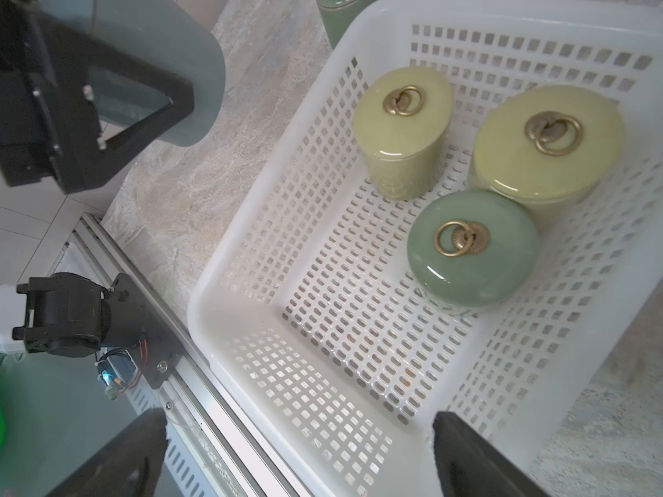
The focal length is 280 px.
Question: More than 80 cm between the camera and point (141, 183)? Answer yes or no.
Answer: no

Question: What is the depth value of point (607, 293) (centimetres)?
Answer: 17.2 cm

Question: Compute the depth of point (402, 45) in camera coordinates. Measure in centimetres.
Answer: 27.5 cm

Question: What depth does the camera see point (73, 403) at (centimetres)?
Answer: 42.2 cm

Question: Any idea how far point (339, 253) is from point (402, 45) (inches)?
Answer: 8.0 in

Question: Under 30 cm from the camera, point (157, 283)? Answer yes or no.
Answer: no

